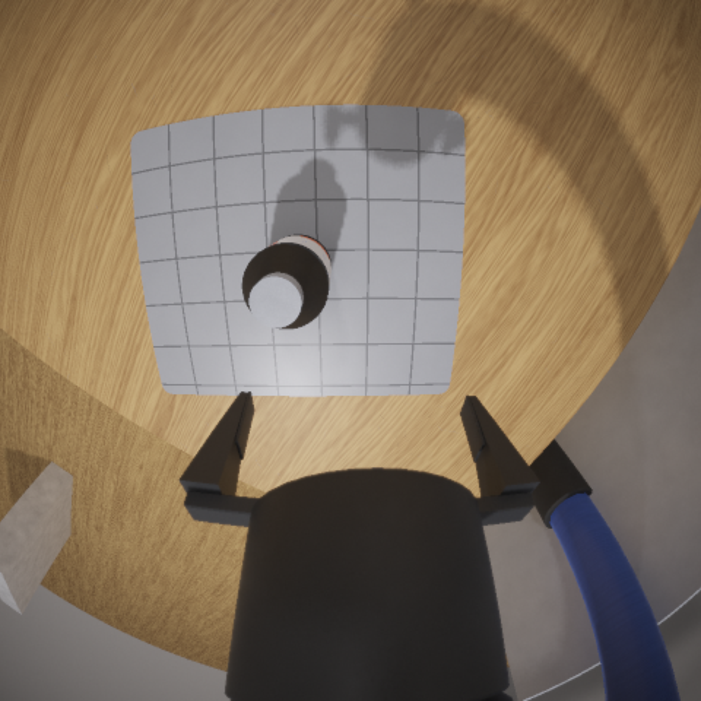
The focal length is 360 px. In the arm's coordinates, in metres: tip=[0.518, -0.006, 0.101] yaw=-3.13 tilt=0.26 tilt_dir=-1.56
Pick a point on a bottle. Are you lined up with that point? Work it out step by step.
Bottle: pixel (284, 291)
Where the gripper would land: (348, 288)
Error right in the picture ~ -0.039 m
Error up in the picture ~ 0.025 m
Picture right, in the arm's axes = (cos(yaw), sin(yaw)) = (cos(-3.13), sin(-3.13)) = (-1.000, -0.012)
Picture up, in the arm's axes = (-sin(yaw), cos(yaw)) = (0.012, -1.000)
Move = error right * picture right + error up * picture up = -0.039 * (-1.000, -0.012) + 0.025 * (0.012, -1.000) = (0.039, -0.025) m
Goal = tip + move = (0.518, -0.006) + (0.039, -0.025) = (0.557, -0.031) m
Length of the move = sqrt(0.039**2 + (-0.025)**2) = 0.046 m
Lined up (within 0.02 m)? 0.046 >= 0.02, so no
